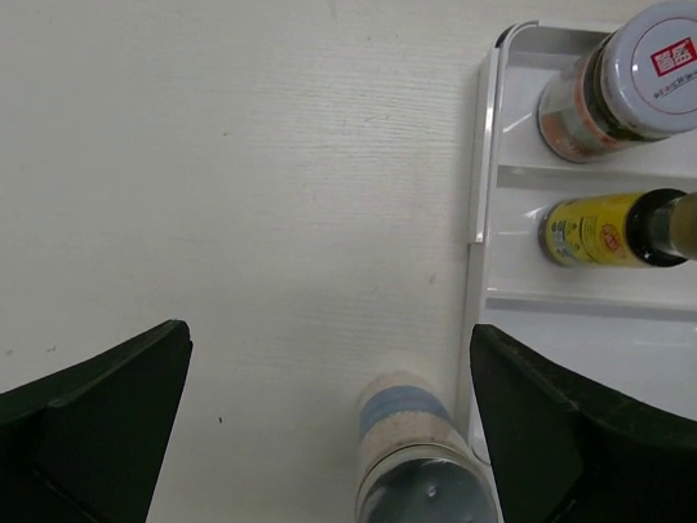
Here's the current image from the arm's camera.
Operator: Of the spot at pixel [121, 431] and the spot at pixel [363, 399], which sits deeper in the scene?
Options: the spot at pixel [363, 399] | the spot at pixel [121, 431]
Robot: the spot at pixel [363, 399]
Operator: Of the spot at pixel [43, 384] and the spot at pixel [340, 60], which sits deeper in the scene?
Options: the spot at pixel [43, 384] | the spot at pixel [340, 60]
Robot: the spot at pixel [340, 60]
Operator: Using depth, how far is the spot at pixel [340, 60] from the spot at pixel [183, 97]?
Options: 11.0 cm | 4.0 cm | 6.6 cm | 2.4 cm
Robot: 11.0 cm
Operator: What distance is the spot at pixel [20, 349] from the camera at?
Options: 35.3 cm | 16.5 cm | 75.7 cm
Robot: 35.3 cm
